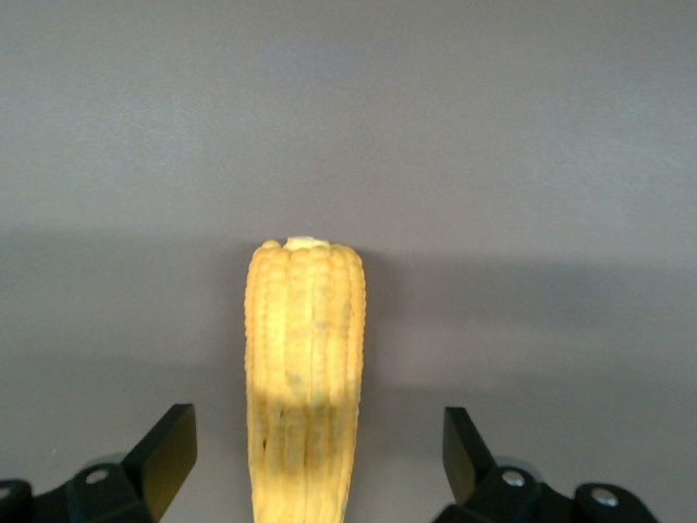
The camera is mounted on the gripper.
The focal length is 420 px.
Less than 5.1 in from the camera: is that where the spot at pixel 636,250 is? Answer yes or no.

no

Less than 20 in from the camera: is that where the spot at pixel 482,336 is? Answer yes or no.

yes

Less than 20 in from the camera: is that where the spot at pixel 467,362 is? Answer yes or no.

yes

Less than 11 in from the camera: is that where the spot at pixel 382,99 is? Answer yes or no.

yes

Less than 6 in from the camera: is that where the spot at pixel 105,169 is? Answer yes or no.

no

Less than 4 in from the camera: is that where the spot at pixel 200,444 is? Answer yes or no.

no

